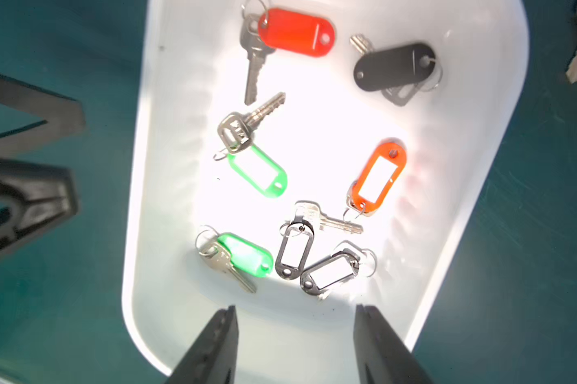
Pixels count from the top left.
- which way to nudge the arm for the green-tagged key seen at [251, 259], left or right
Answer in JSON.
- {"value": "left"}
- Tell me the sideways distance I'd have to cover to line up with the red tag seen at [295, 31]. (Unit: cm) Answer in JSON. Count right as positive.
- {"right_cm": -0.2}
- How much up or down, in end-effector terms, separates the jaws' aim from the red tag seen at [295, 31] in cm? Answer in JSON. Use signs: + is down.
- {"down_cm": -8.8}
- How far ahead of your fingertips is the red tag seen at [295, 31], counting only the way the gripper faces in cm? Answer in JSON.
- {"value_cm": 12.9}
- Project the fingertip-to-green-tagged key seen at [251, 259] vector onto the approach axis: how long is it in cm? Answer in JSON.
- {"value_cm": 10.2}
